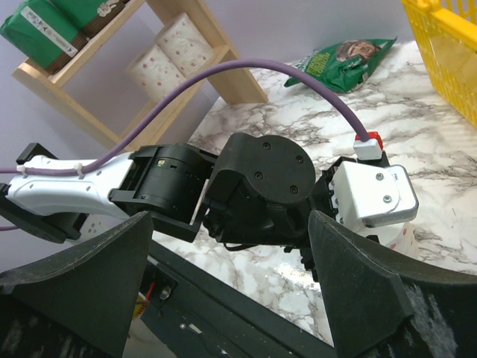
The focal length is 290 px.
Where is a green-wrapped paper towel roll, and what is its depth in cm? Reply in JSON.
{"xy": [37, 29], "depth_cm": 55.6}
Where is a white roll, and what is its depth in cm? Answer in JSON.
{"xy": [179, 39], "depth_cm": 72.6}
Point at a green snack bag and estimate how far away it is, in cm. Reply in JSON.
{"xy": [343, 65], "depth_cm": 71.3}
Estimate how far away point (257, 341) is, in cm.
49.3
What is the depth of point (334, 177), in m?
0.28
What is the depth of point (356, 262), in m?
0.09
